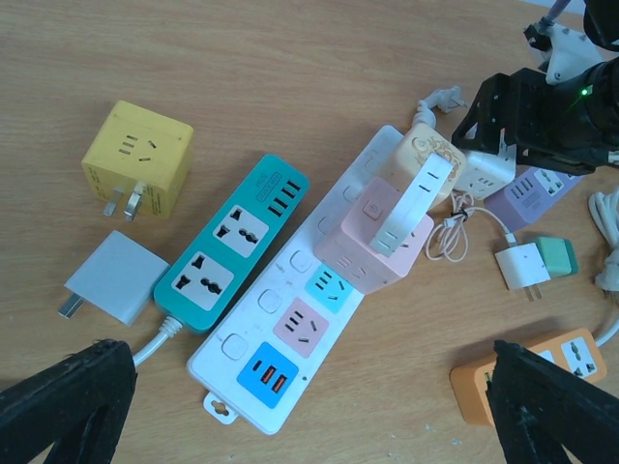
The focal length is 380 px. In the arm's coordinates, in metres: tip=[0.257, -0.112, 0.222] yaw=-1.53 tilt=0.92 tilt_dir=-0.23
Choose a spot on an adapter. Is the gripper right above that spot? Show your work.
Adapter: pixel (136, 161)
Where the gripper would land: (218, 384)
Error right in the image ≈ -0.075 m
Error up in the image ≈ 0.140 m
Image right, in the arm's axes = (cos(yaw), sin(yaw)) = (cos(-1.53), sin(-1.53)) = (0.041, -0.999)
Image up, in the arm's axes = (-sin(yaw), cos(yaw)) = (0.999, 0.041)
Move = error right × image right + error up × image up = -0.075 × (0.041, -0.999) + 0.140 × (0.999, 0.041) = (0.137, 0.081) m
New position = tip + move = (0.257, -0.112) + (0.137, 0.081) = (0.394, -0.031) m
Distance to move = √(0.137² + 0.081²) = 0.159 m
Lined up (within 0.02 m)? 0.159 ≥ 0.02, so no
